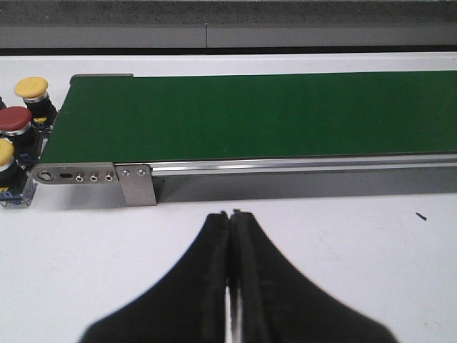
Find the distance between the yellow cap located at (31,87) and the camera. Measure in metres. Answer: Roughly 0.425 m
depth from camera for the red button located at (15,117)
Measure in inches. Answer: Roughly 15.2 in
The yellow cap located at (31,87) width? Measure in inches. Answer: Roughly 1.4 in
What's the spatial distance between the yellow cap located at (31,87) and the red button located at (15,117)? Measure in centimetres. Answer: Roughly 5.7 cm
